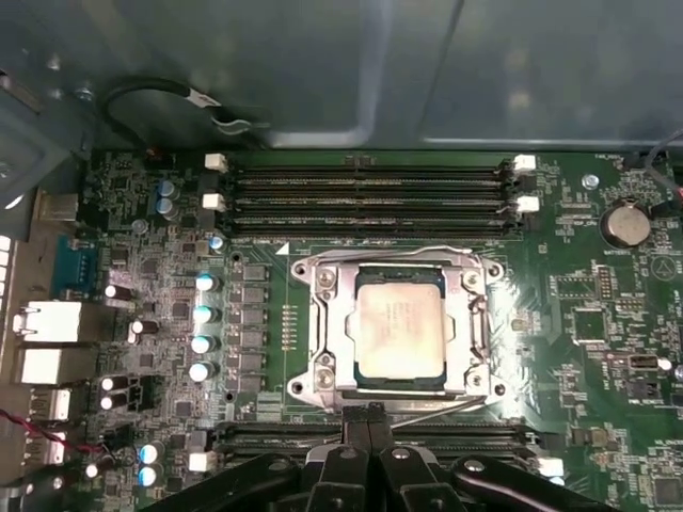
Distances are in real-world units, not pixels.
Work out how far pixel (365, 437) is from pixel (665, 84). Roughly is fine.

Roughly 0.17 meters

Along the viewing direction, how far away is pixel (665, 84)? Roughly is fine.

Roughly 0.16 meters

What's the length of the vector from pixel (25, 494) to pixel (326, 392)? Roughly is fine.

Roughly 0.13 meters

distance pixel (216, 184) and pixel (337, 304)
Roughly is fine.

Roughly 0.08 meters

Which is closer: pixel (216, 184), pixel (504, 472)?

Pixel (504, 472)

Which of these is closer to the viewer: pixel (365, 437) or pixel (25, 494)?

Pixel (365, 437)

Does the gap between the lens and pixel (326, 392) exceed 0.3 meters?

No

